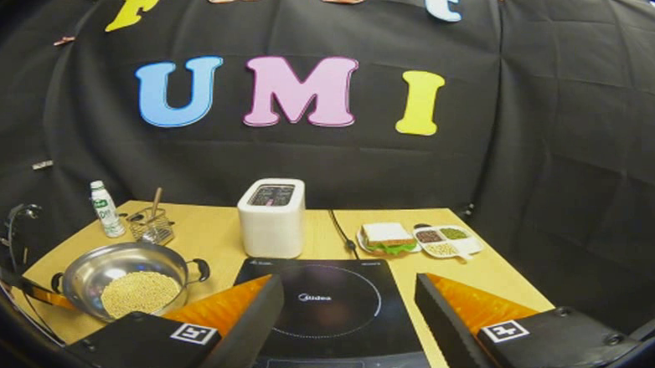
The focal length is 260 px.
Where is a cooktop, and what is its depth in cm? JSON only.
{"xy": [341, 345], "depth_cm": 25.5}
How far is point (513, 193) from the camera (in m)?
0.818
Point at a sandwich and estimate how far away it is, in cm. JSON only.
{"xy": [385, 237], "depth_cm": 53.4}
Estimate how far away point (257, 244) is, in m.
0.479
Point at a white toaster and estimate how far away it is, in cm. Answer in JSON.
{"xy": [274, 198], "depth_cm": 51.3}
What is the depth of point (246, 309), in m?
0.098
